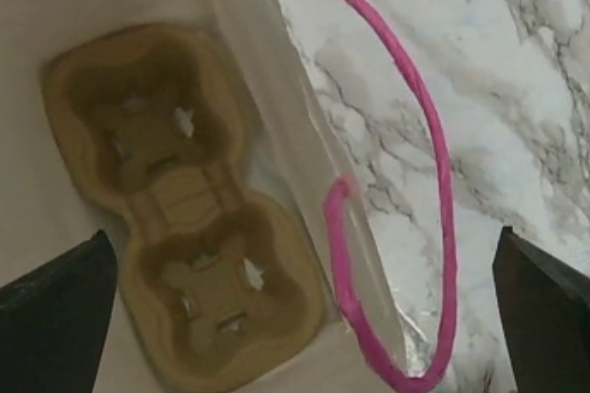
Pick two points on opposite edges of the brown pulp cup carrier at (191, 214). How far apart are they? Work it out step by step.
True span ≈ 22.1 cm
Opposite edges: (113, 35), (261, 375)
Apparent span = √((261 − 113)² + (375 − 35)²) = 371 px
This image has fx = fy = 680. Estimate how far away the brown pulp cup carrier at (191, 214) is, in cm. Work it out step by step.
Distance = focal length × true span ÷ apparent span = 680 × 22.1 ÷ 371 = 40.5 cm
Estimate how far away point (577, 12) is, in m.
0.466
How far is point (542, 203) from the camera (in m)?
0.451
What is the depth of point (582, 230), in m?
0.451
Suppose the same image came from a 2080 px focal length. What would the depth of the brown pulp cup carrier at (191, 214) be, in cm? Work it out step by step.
Distance = focal length × true span ÷ apparent span = 2080 × 22.1 ÷ 371 = 123.9 cm
